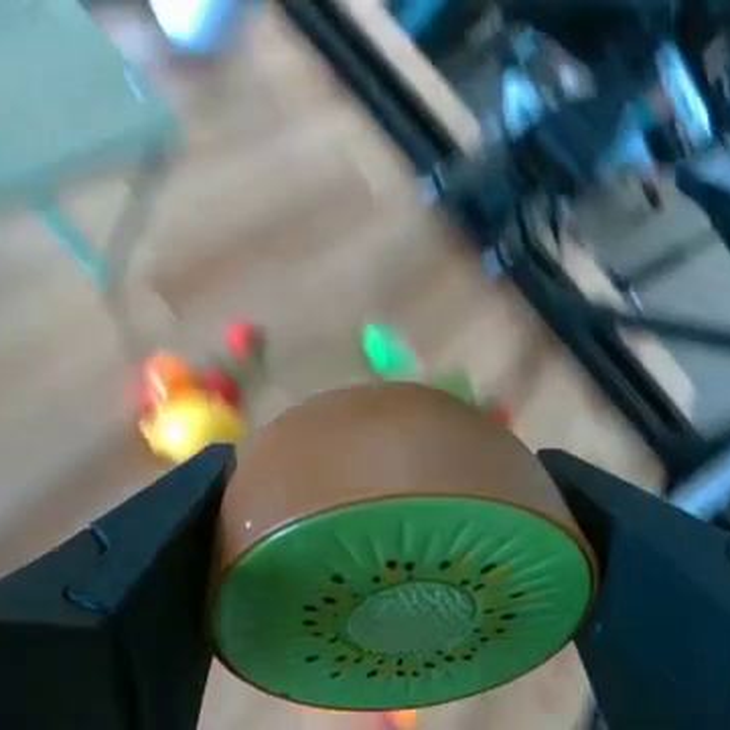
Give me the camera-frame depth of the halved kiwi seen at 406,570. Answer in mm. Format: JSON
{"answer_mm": 77}
